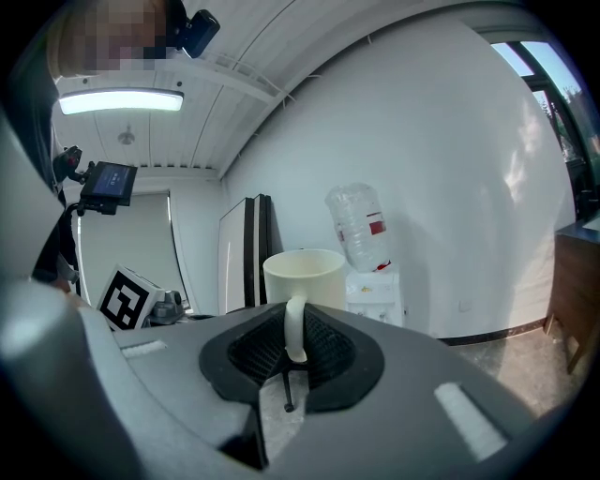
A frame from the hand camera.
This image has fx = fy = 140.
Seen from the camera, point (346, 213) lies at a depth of 66.5 cm.
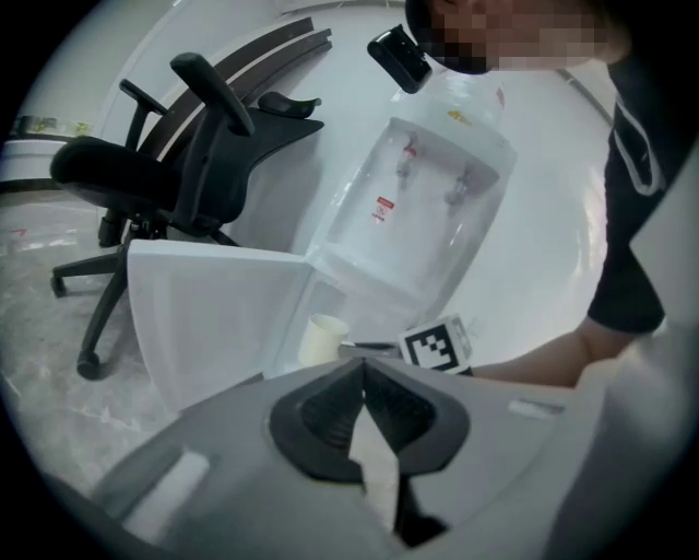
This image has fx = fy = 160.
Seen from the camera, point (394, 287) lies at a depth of 28.4 cm.
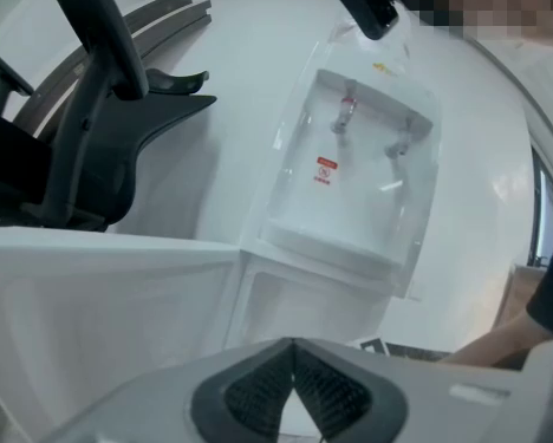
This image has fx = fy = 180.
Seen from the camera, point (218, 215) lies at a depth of 72.4 cm.
